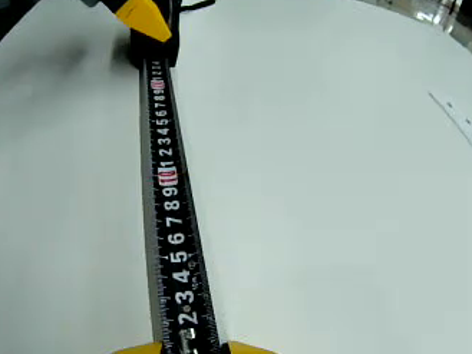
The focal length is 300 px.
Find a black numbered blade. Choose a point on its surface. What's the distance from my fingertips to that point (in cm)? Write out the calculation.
Where the fingertips would meet: at (206, 334), depth: about 12.5 cm
Black numbered blade: at (178, 274), depth: about 13.4 cm
Ahead = object depth - fingertip depth = 13.4 - 12.5 = 0.9 cm
Right of the fingertips: about -1.2 cm
Down from the fingertips: about -2.6 cm
Total distance = sqrt(ahead^2 + right^2 + down^2) = sqrt(0.9^2 + (-1.2)^2 + (-2.6)^2) = 3.0 cm
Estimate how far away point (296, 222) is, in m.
0.170
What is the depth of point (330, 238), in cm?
16.5
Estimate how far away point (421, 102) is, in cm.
27.8
